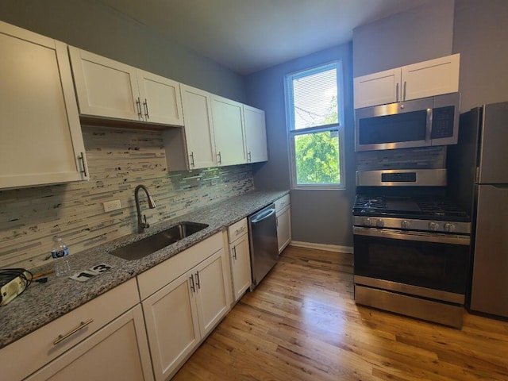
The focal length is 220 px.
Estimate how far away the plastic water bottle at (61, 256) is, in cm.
123.3
